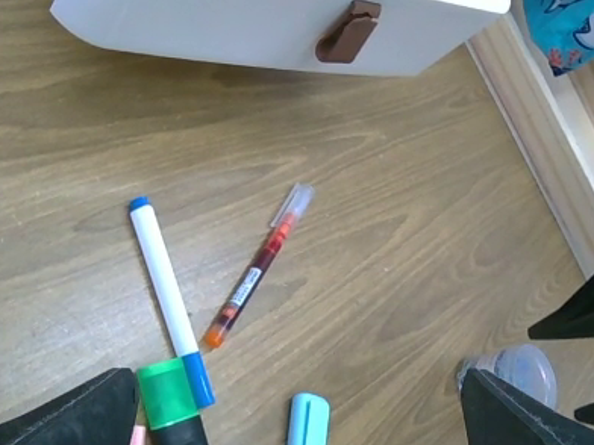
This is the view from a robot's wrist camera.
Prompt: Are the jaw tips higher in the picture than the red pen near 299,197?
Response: no

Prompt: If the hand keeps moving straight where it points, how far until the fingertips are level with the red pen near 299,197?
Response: 0.243 metres

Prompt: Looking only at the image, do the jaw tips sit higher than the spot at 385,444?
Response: yes

